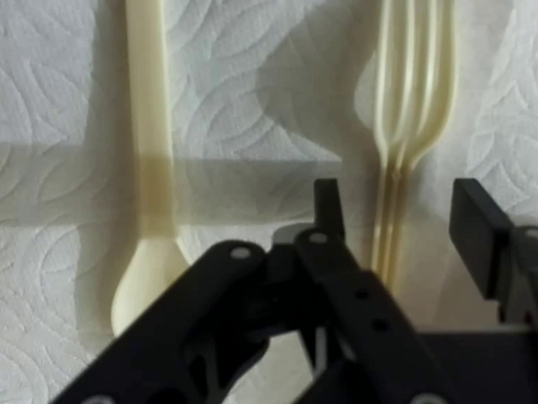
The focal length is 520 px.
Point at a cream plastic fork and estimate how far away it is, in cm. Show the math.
Position in the image: (416, 44)
Endpoints: (373, 129), (442, 132)
Size in the image = √((442 - 373)² + (132 - 129)²) = 69 px
Physical size ≈ 2.1 cm
Depth = focal length × physical size / size in the image = 520 × 2.1 / 69 = 15.8 cm
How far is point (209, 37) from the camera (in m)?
0.156
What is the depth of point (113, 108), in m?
0.161
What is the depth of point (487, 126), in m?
0.172
